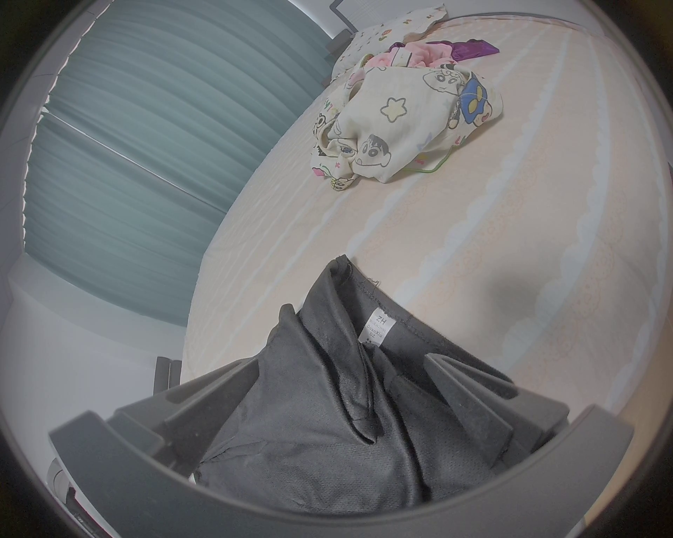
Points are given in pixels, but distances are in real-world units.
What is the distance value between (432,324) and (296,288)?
0.160 metres

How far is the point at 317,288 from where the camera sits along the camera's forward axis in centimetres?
15.3

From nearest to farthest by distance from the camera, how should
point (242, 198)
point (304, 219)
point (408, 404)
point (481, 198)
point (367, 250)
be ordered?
point (408, 404)
point (481, 198)
point (367, 250)
point (304, 219)
point (242, 198)

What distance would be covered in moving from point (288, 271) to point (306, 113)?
1.009m

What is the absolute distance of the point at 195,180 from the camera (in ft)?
3.656

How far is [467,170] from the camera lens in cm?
12.7

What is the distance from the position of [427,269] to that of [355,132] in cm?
15.7

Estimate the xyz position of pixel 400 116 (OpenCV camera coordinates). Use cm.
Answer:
(5.4, -12.8, 11.9)

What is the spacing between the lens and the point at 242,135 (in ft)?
3.542

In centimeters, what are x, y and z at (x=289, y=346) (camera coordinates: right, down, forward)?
(-4.3, 7.1, 15.6)

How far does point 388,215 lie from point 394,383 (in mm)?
142

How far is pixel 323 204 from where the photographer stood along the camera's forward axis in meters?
0.257

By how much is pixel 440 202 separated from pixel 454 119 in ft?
0.252

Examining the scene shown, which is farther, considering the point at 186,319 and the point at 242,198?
the point at 186,319

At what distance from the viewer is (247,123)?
1.041 metres

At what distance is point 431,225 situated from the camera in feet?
0.444

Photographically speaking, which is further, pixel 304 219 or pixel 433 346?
pixel 304 219

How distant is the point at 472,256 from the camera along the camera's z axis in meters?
0.106

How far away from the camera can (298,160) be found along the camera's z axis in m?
0.440

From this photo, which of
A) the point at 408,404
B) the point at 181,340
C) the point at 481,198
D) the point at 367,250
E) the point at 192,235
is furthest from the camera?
the point at 181,340

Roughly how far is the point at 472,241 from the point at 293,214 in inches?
10.91

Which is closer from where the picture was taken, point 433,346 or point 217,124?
point 433,346

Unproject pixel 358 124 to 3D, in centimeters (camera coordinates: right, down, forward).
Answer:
(2.1, -13.7, 14.4)
